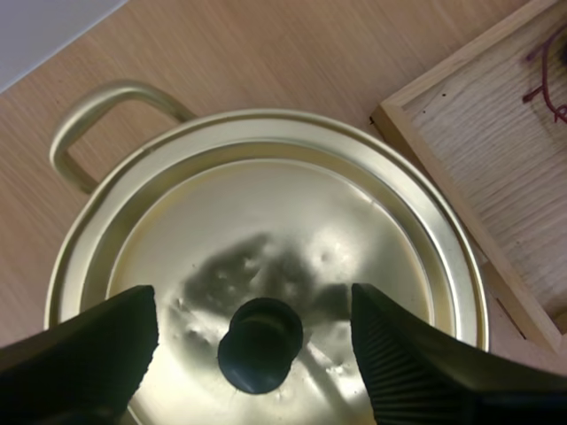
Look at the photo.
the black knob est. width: 2.3 centimetres
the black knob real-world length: 3.3 centimetres
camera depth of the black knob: 10.6 centimetres
